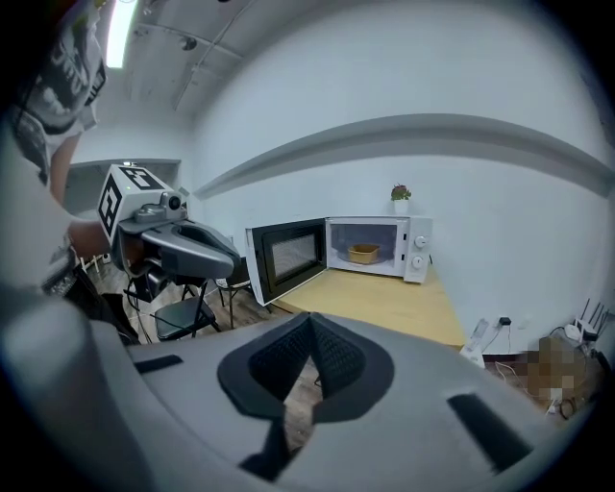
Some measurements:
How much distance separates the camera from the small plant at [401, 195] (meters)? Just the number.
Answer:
0.629
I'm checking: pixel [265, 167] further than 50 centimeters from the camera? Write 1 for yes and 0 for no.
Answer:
1
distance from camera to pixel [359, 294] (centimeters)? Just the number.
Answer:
47.4
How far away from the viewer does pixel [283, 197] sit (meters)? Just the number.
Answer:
1.176
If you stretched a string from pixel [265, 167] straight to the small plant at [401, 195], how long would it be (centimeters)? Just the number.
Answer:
114.5
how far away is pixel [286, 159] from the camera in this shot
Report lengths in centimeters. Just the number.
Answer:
108.8
